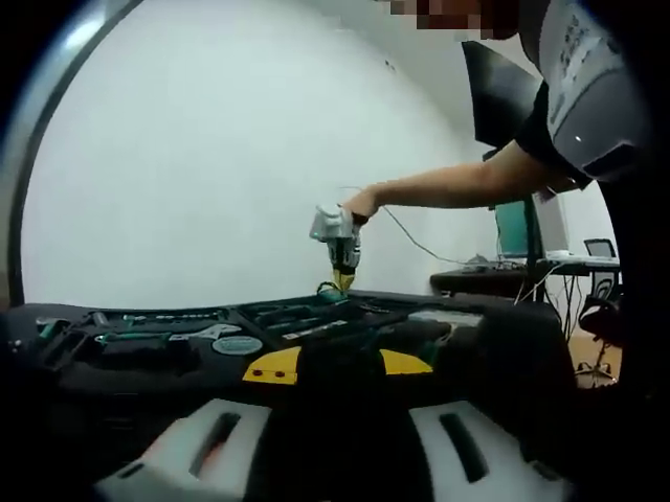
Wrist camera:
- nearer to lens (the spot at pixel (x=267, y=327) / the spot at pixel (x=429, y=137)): spot at pixel (x=267, y=327)
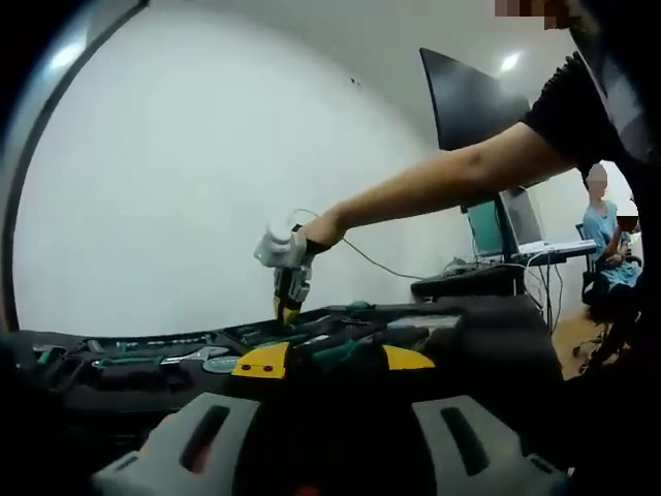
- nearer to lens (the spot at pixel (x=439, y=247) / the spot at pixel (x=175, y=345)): spot at pixel (x=175, y=345)
